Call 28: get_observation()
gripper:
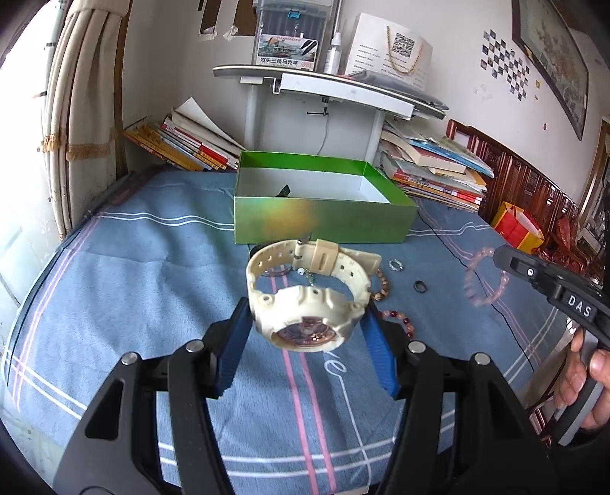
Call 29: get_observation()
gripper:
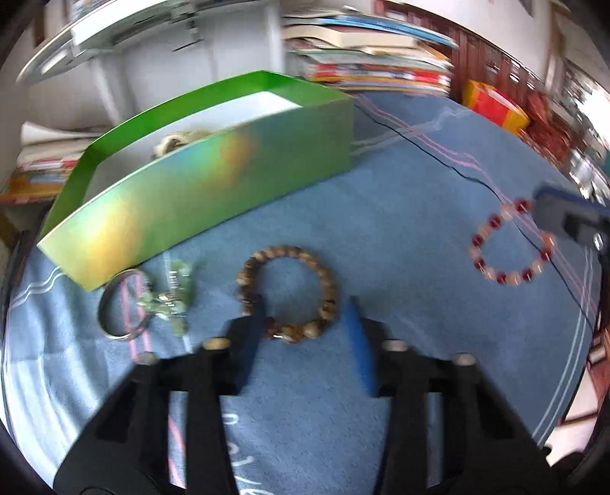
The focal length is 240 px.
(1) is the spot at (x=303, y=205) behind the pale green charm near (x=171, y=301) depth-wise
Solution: yes
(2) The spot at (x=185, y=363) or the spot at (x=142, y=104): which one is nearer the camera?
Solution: the spot at (x=185, y=363)
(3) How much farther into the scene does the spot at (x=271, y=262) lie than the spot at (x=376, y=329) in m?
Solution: 0.066m
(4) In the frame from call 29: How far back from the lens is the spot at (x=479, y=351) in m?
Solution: 0.103m
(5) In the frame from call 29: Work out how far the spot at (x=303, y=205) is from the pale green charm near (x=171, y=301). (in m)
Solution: 0.122m
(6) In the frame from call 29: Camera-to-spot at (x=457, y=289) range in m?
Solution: 0.131m
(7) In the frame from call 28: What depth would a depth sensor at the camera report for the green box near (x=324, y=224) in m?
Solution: 0.320m
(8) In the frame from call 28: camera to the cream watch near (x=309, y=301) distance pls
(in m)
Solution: 0.090m
